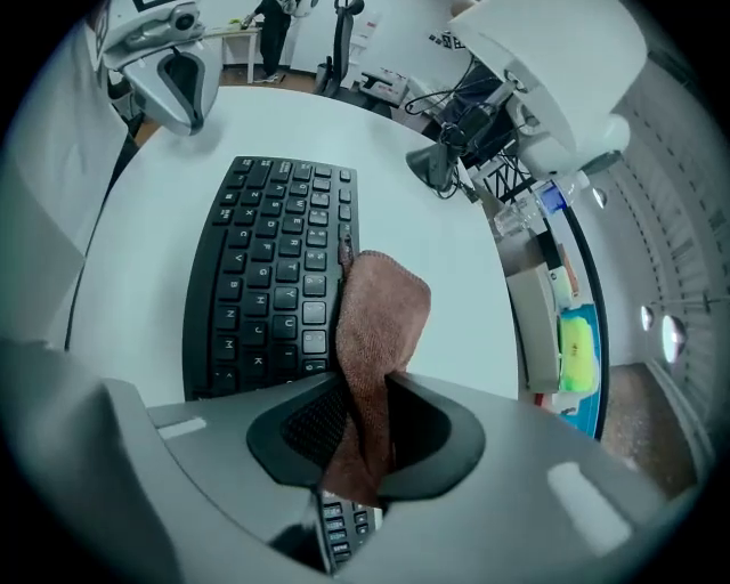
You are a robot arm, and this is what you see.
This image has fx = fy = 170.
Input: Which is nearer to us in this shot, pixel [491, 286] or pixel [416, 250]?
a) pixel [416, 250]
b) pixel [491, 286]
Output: a
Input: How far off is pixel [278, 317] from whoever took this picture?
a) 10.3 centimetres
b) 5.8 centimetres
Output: a
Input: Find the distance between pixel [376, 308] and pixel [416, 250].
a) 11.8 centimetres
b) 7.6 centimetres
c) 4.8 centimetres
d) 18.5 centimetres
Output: a
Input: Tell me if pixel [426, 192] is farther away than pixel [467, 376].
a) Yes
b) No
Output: a
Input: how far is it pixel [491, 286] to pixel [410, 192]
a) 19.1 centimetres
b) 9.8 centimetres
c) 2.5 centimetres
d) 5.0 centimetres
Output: a
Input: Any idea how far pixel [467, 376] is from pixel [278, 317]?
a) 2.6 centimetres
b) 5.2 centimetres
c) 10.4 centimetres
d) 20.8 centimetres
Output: d
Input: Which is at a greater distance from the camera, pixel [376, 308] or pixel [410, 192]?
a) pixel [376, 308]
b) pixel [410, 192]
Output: b
